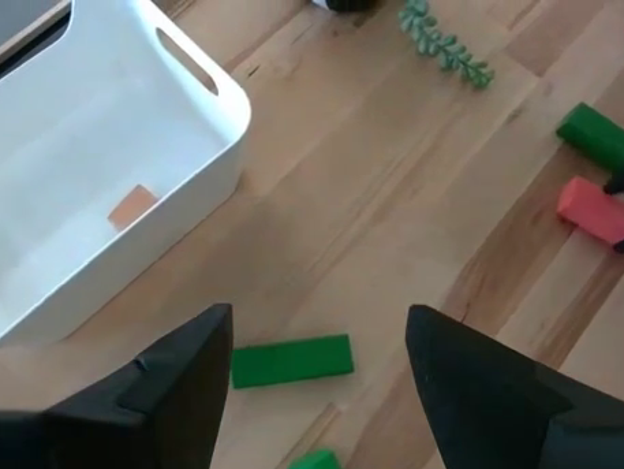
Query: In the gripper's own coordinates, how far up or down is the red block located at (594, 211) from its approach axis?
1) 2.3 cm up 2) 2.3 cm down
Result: 2
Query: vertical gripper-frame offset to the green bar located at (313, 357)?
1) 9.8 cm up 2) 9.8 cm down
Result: 2
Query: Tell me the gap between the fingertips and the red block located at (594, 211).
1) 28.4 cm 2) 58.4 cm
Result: 1
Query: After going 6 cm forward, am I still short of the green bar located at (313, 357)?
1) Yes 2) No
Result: 1
